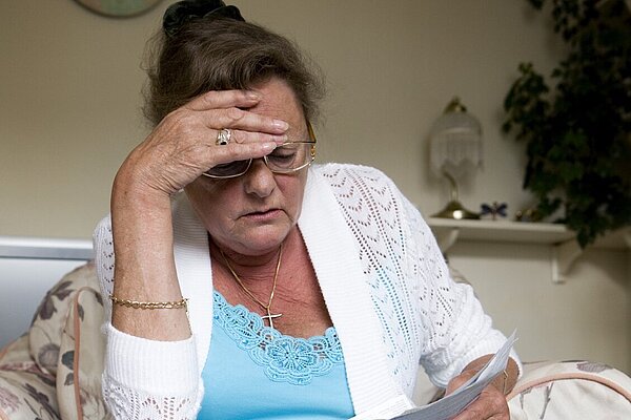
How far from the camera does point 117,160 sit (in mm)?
2393

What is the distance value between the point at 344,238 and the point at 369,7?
1.52 m

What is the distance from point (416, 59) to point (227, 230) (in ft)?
5.43

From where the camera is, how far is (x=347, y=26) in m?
2.63

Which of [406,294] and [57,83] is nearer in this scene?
[406,294]

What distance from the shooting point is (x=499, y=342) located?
1298mm

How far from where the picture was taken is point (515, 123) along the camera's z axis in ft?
8.70

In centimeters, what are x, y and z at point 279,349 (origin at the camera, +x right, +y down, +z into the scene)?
(-5, 19, 117)

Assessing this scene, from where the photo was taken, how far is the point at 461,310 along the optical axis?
133cm

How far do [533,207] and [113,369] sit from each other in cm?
185

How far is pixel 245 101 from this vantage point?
108cm

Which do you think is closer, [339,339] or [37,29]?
[339,339]

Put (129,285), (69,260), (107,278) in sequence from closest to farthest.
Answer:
(129,285)
(107,278)
(69,260)

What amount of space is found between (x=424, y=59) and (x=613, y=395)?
5.34 ft

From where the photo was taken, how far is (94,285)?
1.73m

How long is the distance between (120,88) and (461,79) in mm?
1053

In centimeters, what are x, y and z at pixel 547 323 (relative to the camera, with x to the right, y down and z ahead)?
(73, 36, 270)

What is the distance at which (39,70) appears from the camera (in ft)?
7.76

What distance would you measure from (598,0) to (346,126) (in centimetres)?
87

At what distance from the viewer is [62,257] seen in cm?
211

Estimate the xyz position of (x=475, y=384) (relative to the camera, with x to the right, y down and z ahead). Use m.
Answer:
(0.17, 0.19, 0.92)

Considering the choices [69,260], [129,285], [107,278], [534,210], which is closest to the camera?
[129,285]

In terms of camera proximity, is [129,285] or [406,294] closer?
[129,285]
